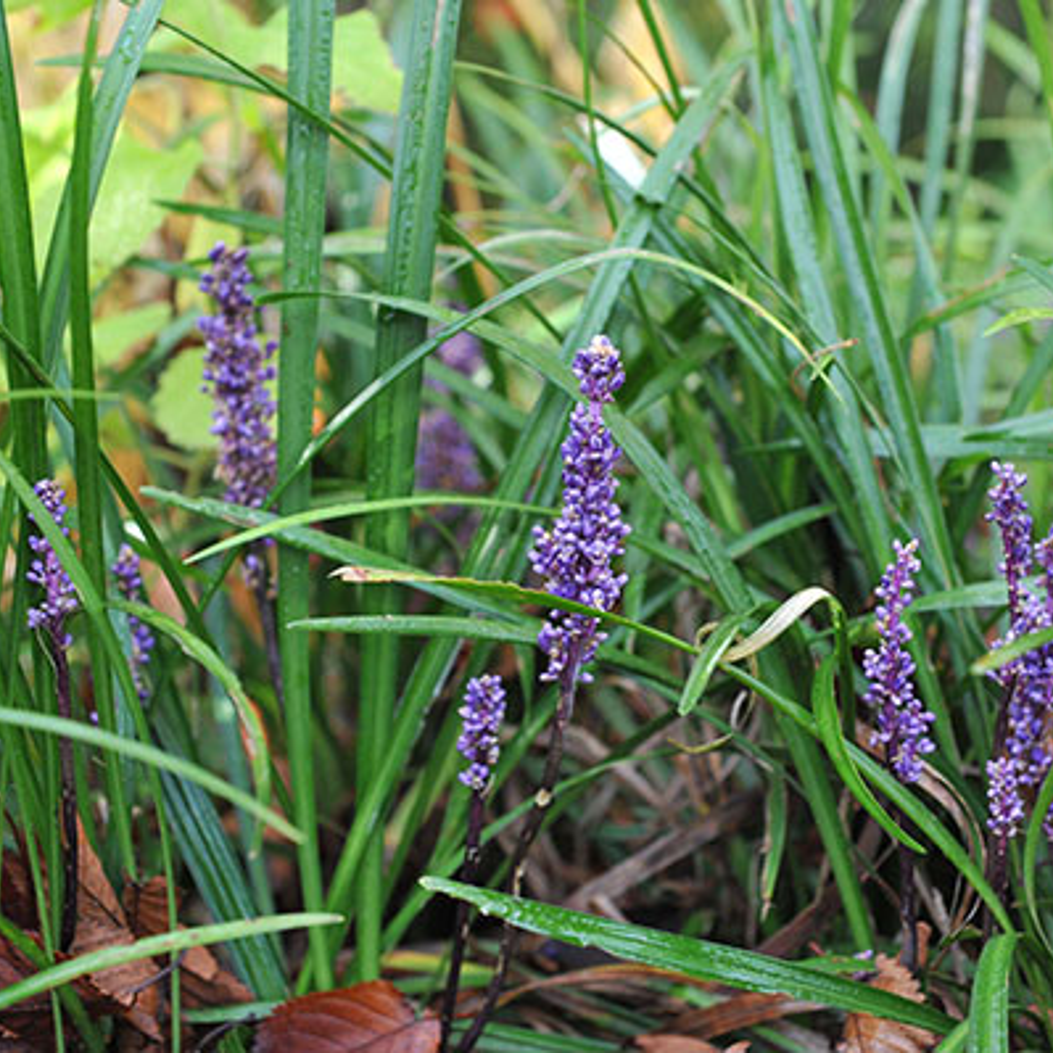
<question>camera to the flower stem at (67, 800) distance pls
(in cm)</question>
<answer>About 57.6 centimetres from the camera.</answer>
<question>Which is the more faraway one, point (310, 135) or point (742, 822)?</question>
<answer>Probably point (742, 822).</answer>
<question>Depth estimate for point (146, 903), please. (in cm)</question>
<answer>It's roughly 61.8 centimetres from the lens.</answer>
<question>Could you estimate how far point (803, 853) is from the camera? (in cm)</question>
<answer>Approximately 73.6 centimetres.</answer>
